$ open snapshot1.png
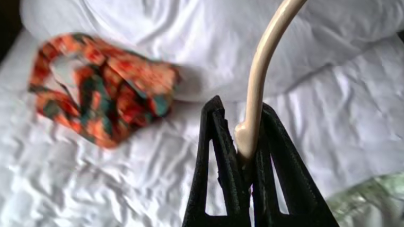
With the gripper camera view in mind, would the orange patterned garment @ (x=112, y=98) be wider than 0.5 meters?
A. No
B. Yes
A. No

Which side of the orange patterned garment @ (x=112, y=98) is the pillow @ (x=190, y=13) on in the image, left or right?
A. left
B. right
B. right

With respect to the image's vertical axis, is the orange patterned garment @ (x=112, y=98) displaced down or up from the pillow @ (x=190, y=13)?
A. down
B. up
A. down

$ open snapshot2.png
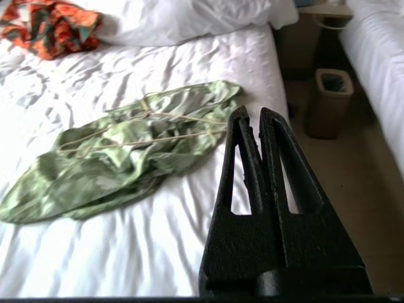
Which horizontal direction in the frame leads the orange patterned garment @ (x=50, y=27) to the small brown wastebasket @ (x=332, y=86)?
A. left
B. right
B. right

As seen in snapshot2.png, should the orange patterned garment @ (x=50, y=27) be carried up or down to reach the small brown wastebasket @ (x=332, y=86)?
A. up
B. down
B. down

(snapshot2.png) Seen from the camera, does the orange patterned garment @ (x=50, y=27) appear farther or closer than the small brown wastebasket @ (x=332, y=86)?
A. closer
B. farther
A. closer

